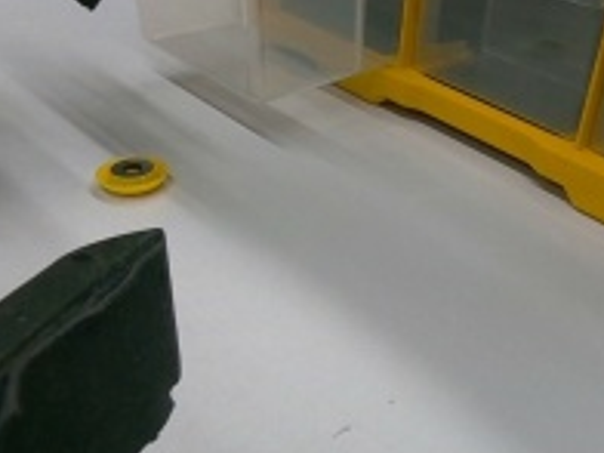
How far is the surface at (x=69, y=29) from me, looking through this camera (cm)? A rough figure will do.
49 cm
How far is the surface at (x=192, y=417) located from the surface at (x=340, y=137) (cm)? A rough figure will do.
20 cm
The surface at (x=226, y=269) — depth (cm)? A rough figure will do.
27 cm
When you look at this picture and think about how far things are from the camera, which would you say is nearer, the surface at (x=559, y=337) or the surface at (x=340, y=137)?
The surface at (x=559, y=337)
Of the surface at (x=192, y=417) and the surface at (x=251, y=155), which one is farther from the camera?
The surface at (x=251, y=155)
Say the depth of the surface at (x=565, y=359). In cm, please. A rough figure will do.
22 cm
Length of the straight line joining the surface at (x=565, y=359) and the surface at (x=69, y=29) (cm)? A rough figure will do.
41 cm
